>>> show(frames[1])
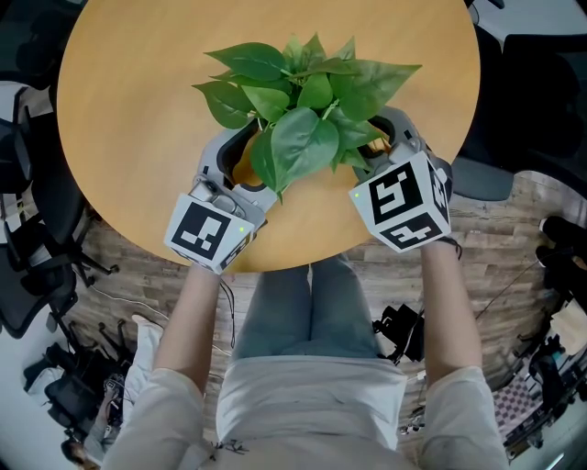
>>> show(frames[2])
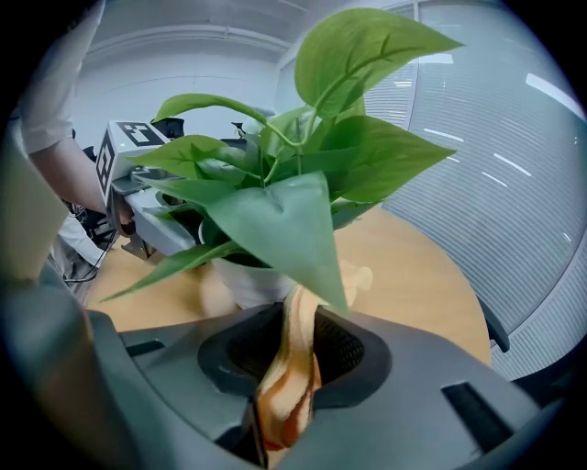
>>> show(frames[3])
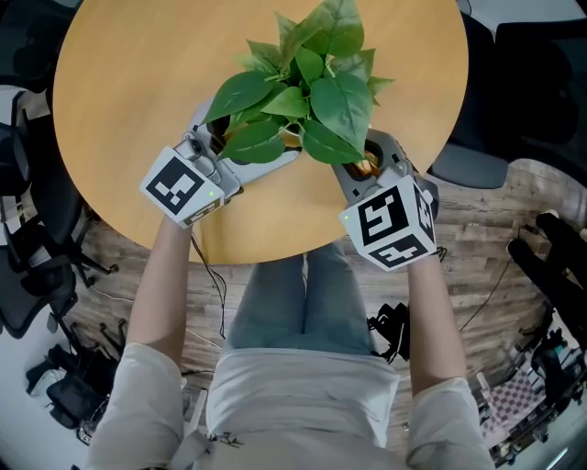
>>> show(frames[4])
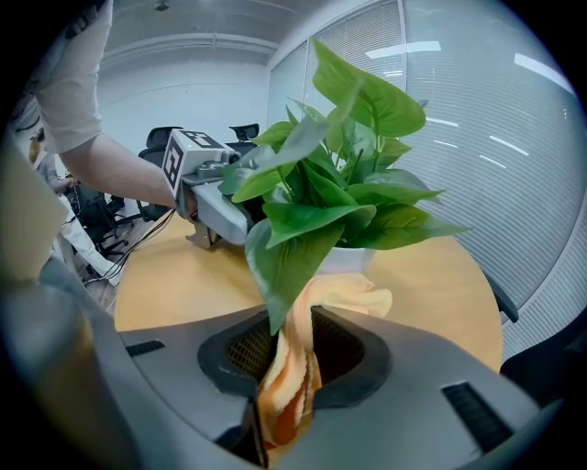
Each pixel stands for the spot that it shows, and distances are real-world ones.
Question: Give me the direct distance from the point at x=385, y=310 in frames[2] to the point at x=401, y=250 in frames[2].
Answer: 9.4 in

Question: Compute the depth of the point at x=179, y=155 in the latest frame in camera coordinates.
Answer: 4.4 in

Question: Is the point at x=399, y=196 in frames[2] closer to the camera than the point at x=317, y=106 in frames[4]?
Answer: yes

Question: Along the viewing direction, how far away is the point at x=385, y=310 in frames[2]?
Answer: 6.6 in

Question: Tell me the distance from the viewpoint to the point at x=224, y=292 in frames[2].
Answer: 6.3 in

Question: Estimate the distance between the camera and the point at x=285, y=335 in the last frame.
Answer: 3.6 in

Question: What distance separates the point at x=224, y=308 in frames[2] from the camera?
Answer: 5.5 in

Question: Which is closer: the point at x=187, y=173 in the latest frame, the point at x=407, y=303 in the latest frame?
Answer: the point at x=187, y=173 in the latest frame

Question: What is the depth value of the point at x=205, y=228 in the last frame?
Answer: 6.4 in

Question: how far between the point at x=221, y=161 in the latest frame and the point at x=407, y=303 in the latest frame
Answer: 12.6 in

